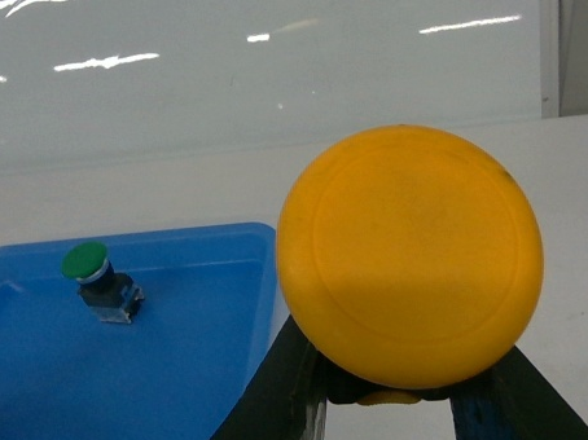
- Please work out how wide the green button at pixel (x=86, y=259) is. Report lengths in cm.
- Approximately 4 cm.
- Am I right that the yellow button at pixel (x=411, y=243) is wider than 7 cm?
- no
